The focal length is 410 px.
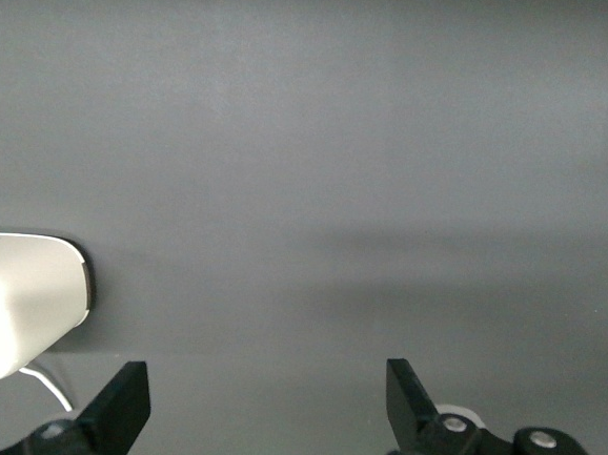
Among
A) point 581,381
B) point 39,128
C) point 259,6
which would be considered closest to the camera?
point 259,6

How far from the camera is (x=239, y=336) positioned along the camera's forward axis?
1.917ft

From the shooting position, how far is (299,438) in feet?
2.030

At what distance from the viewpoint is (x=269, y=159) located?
529 mm

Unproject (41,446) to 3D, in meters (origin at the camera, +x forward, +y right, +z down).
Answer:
(0.097, -0.065, 0.054)

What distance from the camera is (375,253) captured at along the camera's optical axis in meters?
0.553

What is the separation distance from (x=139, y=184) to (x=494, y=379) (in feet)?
1.872

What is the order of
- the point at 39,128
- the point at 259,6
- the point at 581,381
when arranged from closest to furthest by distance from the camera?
the point at 259,6
the point at 39,128
the point at 581,381

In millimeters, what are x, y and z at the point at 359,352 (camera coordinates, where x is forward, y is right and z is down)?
(585, 79, 180)

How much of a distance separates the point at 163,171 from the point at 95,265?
17.0 cm

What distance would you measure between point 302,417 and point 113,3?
0.619m

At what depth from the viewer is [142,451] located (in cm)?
63.2

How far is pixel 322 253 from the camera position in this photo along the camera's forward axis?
21.83 inches

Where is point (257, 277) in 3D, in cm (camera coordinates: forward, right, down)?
(56.4, -6.5, 7.0)

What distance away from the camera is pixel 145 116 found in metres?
0.520

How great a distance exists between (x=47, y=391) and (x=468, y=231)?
0.663 metres

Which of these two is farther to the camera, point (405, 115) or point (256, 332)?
point (256, 332)

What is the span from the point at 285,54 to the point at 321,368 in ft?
1.414

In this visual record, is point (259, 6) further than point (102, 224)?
No

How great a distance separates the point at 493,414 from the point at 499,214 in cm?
30.1

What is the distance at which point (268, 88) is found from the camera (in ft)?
1.673

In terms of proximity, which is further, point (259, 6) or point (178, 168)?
point (178, 168)

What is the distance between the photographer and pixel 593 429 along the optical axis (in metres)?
0.602
